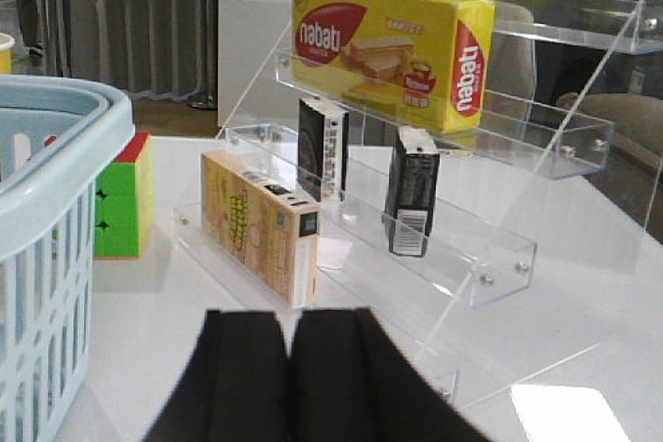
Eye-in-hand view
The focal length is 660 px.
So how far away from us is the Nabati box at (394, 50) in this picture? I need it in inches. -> 19.1 in
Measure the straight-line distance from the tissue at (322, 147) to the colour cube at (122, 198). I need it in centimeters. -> 17.9 cm
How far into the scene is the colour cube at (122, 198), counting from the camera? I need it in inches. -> 21.9 in
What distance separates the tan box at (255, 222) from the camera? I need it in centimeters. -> 52.2 cm
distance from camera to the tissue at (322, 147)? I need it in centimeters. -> 50.0 cm
